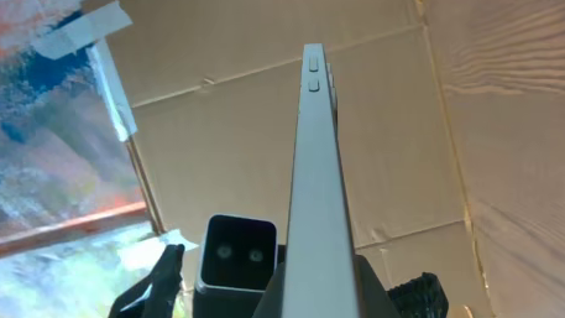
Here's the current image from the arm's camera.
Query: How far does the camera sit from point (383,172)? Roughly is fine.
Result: Its depth is about 76 centimeters.
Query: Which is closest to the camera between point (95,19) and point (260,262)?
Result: Point (260,262) is in front.
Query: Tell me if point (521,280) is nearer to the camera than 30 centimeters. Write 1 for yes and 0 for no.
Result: 0
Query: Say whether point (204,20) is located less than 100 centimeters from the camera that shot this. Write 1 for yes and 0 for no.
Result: 1
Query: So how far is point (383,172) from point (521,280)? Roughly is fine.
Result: roughly 29 centimeters
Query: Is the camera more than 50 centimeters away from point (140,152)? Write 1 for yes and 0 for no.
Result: 1
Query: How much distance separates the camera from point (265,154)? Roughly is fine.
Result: Depth: 77 centimeters.
